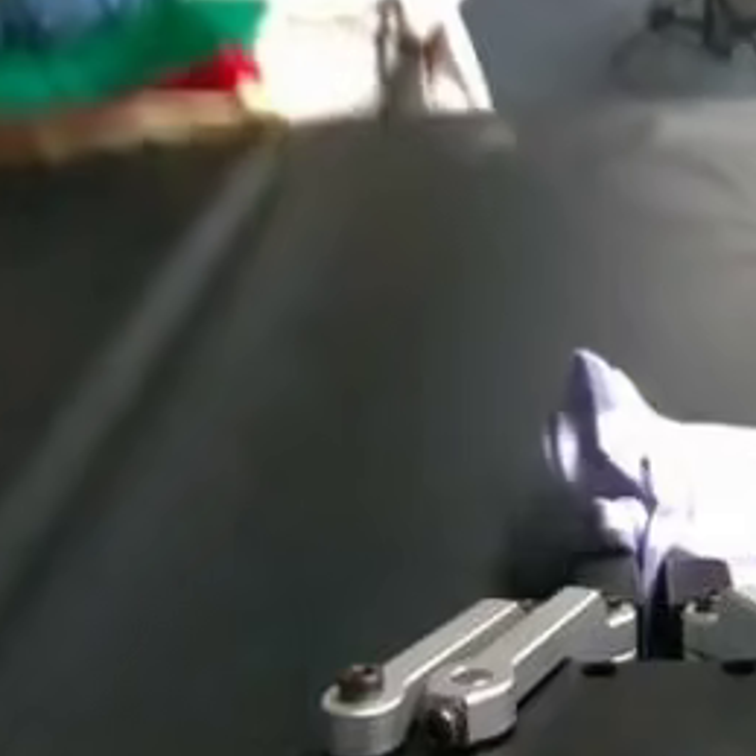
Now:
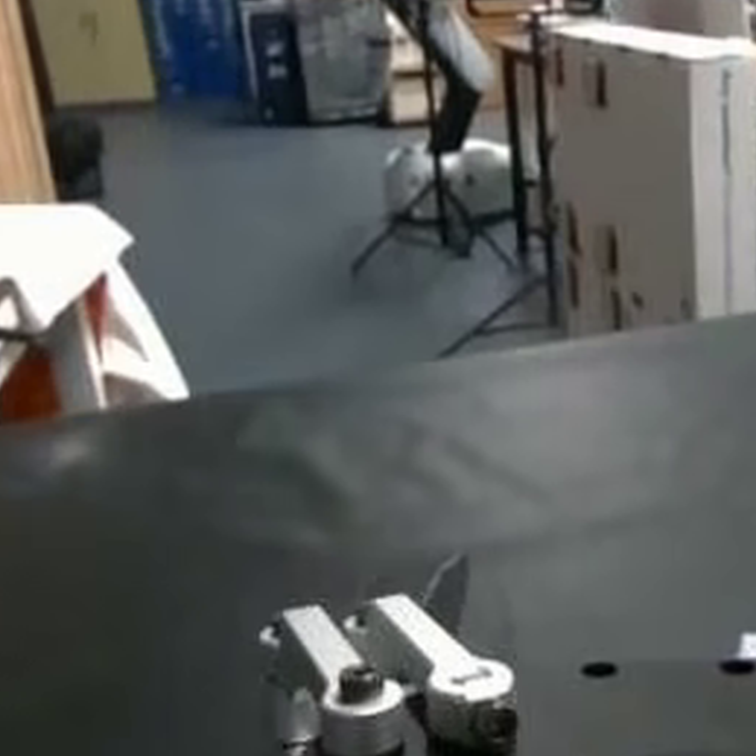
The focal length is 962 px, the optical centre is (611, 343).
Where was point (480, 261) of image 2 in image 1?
[742, 66]
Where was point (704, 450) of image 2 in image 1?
out of view
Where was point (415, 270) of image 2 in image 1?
[676, 69]
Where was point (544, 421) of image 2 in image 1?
out of view
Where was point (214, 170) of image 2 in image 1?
out of view
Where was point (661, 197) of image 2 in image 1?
out of view
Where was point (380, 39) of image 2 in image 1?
out of view
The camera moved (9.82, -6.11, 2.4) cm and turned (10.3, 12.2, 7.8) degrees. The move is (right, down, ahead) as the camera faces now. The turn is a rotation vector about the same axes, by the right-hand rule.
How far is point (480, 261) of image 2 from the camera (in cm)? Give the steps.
In image 1: (742, 66)
Lens distortion: small
With the camera's turn undone = (742, 66) rotated by (-10.3, -12.2, -7.8) degrees = (509, 246)
Disparity in x = 509 - 480 = 29 px
Pixels from centre = 509 - 611 = -102 px
Depth = (focal length * move right - pixels from centre * move ahead) / disparity = (962 * 9.82 - (-102) * 2.4) / 29 = (9446.84 - (-244.8)) / 29 = 9691.64 / 29 = 334.2 cm
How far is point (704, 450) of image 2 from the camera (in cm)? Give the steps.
In image 1: out of view, so can't triangulate
Estimated depth ~ 48.7 cm
